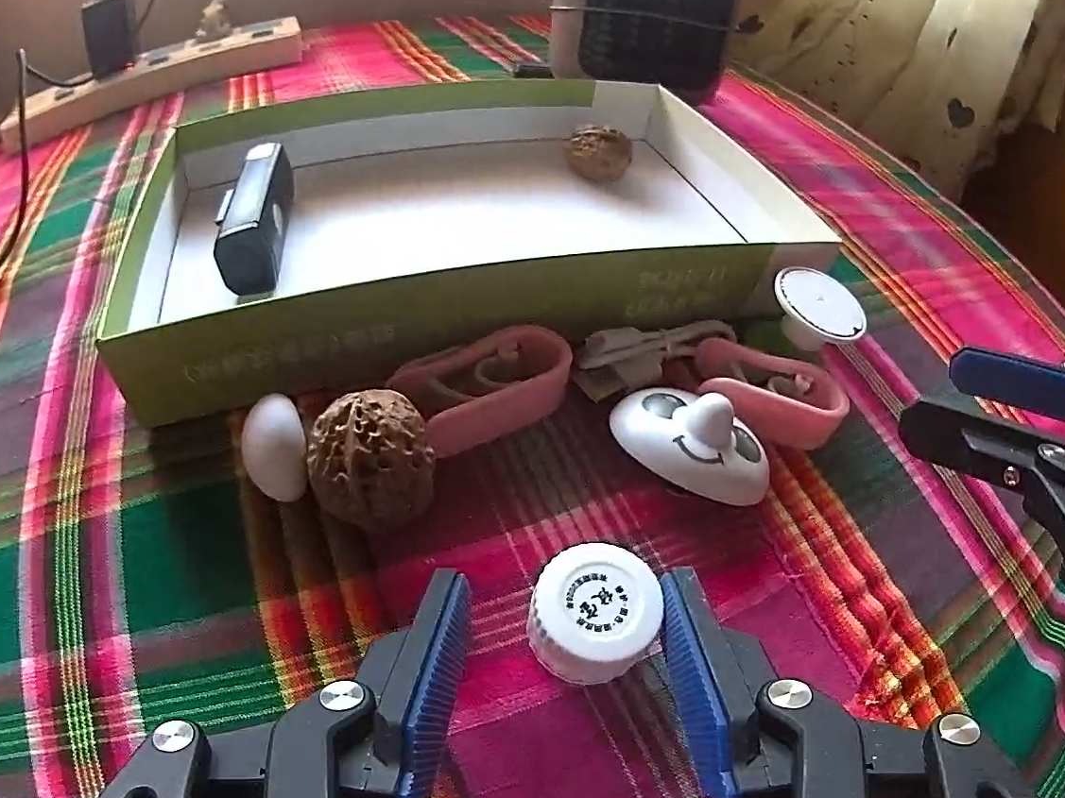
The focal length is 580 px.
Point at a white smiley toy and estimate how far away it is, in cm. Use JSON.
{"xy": [691, 446], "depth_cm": 13.7}
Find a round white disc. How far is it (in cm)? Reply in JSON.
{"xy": [820, 304], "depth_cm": 16.8}
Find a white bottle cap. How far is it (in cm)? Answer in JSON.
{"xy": [596, 625], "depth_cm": 11.1}
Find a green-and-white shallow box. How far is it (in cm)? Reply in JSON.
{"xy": [412, 337], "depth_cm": 15.0}
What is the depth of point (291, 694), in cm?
10.7
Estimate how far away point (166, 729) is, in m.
0.062
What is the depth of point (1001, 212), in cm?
74.1
